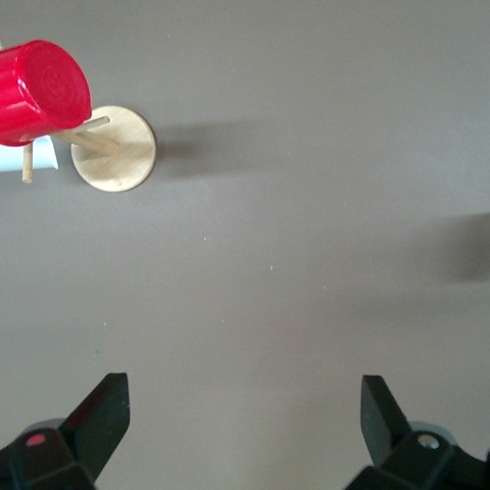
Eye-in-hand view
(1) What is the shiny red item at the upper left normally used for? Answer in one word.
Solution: Drinking
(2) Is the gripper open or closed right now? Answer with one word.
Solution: Open
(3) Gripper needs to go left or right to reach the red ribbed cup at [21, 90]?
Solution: Left.
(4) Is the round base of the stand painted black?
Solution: No, it's pale wood.
